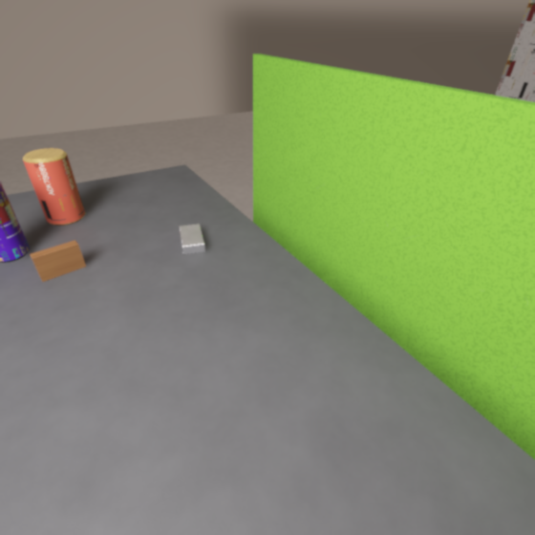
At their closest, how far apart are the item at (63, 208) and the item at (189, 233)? Approx. 19.7 centimeters
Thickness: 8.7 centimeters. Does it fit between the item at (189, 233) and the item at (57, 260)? Yes
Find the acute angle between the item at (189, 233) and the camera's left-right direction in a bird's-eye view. Approx. 74°
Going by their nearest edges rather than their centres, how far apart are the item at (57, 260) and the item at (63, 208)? Approx. 13.9 centimeters
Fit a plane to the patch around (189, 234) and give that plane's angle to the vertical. Approx. 90°
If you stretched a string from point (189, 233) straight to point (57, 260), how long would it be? Approx. 19.8 centimeters
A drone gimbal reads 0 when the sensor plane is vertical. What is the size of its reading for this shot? Approx. 36°
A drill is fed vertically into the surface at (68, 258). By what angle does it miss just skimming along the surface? Approx. 0°
